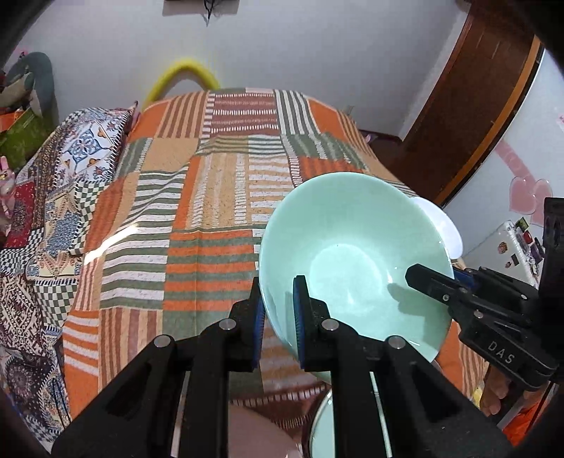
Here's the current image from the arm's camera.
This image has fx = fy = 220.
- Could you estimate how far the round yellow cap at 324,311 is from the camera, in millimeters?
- This image doesn't seem to have a round yellow cap in it.
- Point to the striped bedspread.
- 212,197
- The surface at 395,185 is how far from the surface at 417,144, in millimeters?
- It comes to 1880 millimeters.
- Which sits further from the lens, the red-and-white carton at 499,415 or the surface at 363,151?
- I don't see the red-and-white carton anywhere in the frame.
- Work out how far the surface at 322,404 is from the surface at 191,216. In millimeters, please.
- Roughly 296 millimeters in a straight line.
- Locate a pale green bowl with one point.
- 353,253
